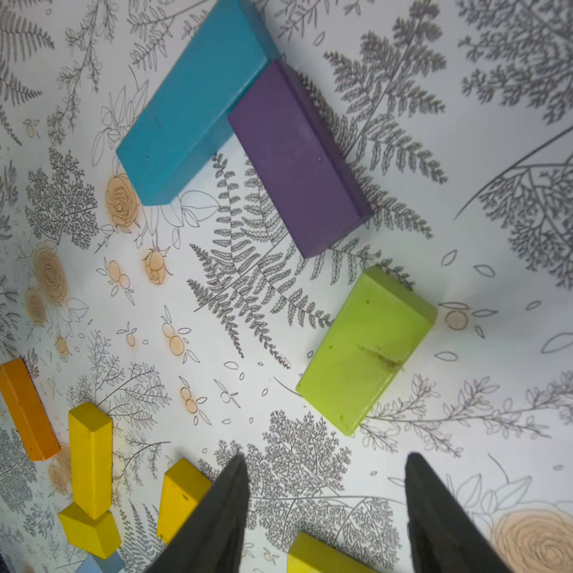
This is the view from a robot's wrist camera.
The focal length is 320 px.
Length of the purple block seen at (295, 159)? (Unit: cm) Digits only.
6.1

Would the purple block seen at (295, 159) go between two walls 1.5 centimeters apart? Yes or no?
no

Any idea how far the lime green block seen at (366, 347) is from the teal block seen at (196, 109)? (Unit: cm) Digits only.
11.2

